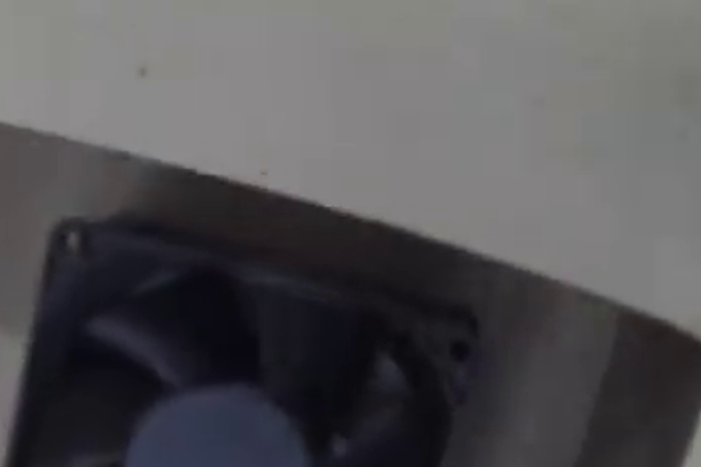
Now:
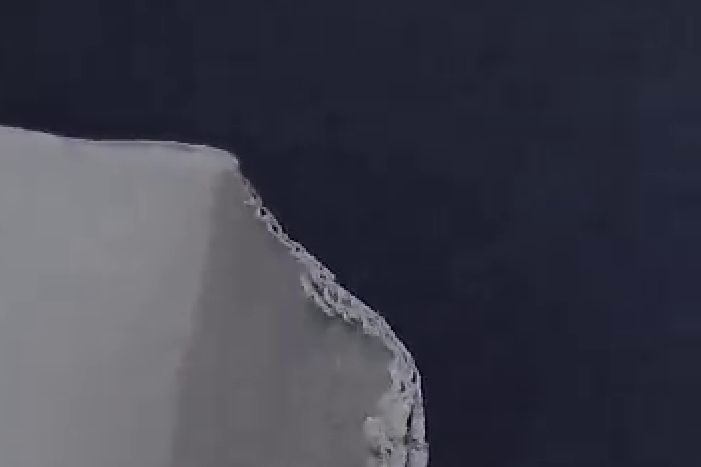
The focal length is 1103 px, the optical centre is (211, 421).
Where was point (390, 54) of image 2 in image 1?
out of view
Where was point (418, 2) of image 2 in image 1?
out of view
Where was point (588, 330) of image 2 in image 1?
out of view
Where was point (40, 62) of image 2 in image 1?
out of view
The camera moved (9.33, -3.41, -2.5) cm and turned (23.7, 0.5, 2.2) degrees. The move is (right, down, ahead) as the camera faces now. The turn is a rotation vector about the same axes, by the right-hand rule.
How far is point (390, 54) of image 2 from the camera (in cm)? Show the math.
Match in image 1: out of view, so can't triangulate
Estimated depth: about 30.1 cm
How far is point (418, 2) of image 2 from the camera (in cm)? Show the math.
Match in image 1: out of view, so can't triangulate
Estimated depth: about 30.4 cm
